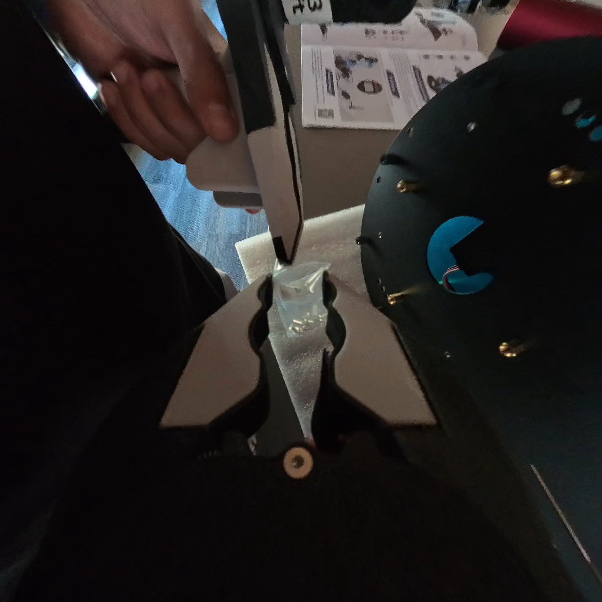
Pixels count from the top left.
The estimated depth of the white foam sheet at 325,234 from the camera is 0.232 m.
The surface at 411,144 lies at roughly 0.142 m from the camera.
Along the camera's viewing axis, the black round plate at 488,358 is 0.130 m out.
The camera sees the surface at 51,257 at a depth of 0.115 m.
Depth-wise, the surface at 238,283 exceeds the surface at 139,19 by 1.311 m.
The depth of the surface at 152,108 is 0.146 m.
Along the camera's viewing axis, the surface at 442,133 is 0.126 m out.
